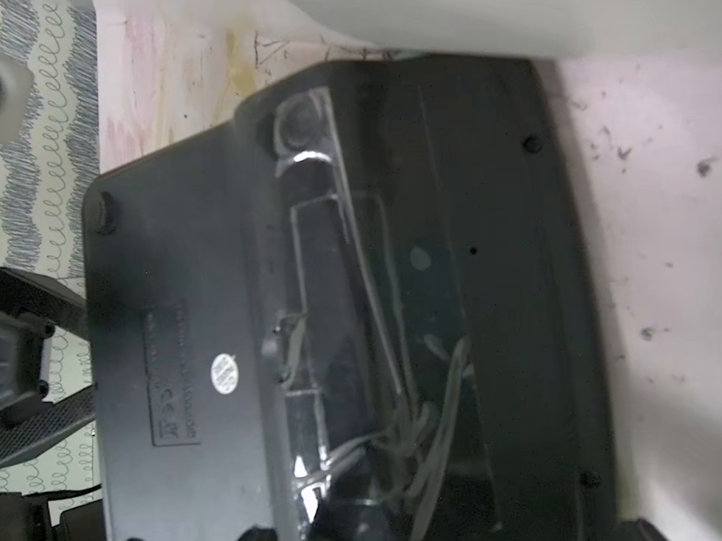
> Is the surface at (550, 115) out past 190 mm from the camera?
no
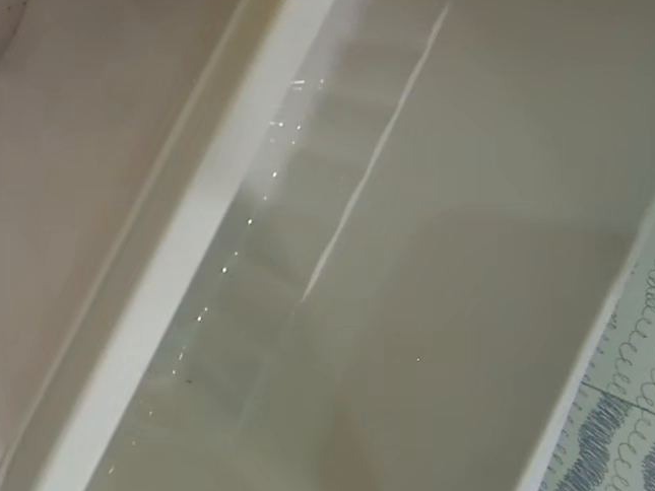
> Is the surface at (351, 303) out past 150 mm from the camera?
yes
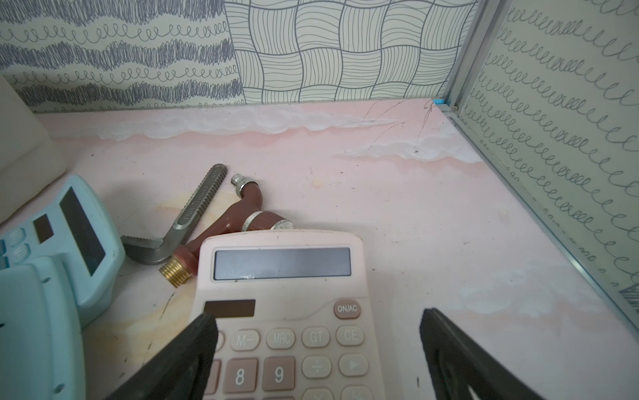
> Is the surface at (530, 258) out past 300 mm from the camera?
no
